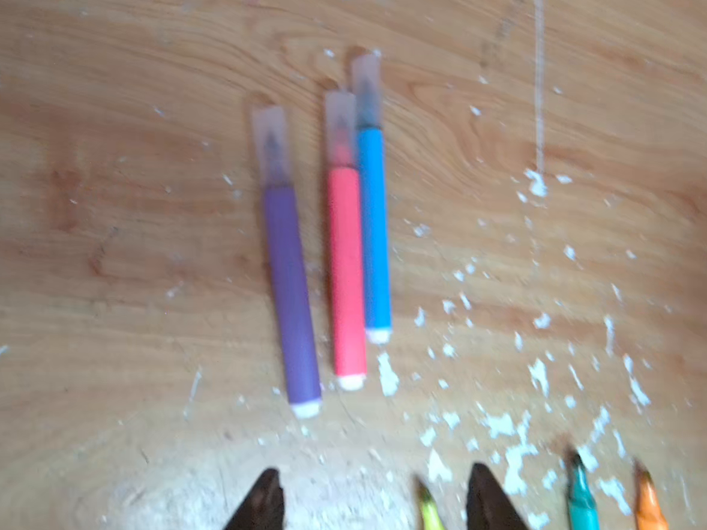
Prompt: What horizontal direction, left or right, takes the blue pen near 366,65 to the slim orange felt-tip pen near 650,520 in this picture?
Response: right

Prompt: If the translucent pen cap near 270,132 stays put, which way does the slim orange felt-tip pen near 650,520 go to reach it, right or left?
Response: left

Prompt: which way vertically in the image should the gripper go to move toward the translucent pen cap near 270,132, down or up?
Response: up

